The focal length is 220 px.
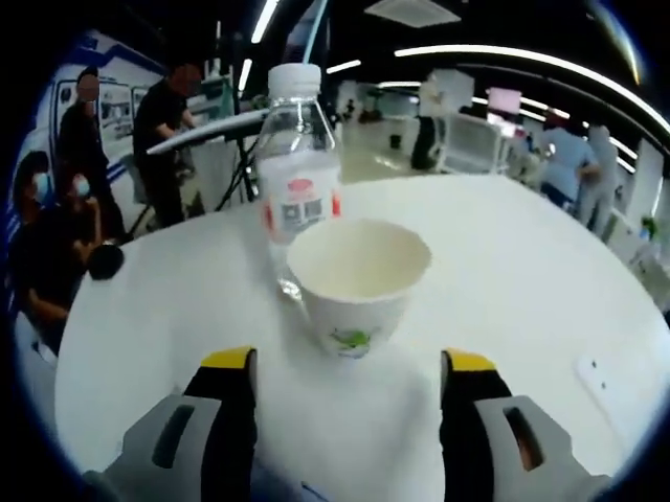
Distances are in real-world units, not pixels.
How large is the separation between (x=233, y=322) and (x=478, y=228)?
34.5cm

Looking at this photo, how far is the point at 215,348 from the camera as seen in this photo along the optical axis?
0.469ft

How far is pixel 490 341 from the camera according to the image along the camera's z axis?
151 mm

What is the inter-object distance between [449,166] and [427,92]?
175.3 centimetres

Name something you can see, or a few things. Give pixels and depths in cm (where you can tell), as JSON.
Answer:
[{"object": "round white table", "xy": [523, 293], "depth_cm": 19.2}, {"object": "white paper cup", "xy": [358, 281]}, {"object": "clear water bottle", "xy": [298, 188]}]

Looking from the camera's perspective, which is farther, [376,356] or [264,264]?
[264,264]

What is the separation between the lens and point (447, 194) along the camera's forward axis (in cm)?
40.4

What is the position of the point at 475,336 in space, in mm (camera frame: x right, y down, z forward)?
(111, 69, 157)

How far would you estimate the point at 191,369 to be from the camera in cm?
12.4

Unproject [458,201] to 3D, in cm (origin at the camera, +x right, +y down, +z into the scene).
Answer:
(21.6, -10.4, 37.9)

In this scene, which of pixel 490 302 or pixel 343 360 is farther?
pixel 490 302

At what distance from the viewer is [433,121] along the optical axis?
2465mm

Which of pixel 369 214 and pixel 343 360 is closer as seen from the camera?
pixel 343 360

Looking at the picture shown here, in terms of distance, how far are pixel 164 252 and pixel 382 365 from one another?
30.4 cm

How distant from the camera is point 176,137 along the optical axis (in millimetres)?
225

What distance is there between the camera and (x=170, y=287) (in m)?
0.189

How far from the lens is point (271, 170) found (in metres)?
0.120

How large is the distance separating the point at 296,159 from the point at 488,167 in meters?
1.700
